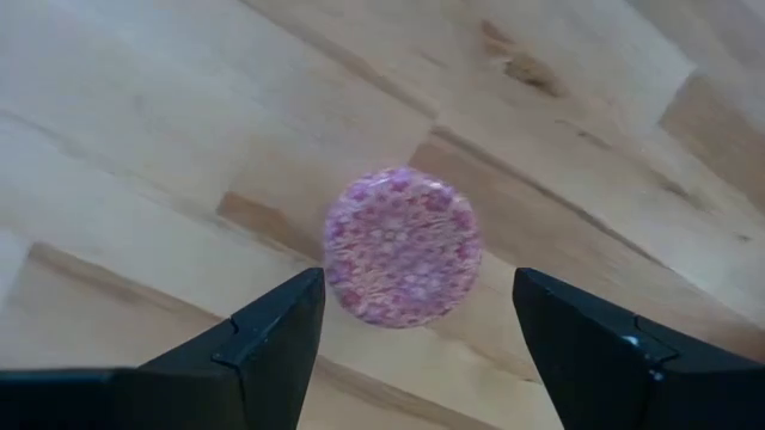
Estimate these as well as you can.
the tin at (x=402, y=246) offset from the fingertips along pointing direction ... 0.033 m
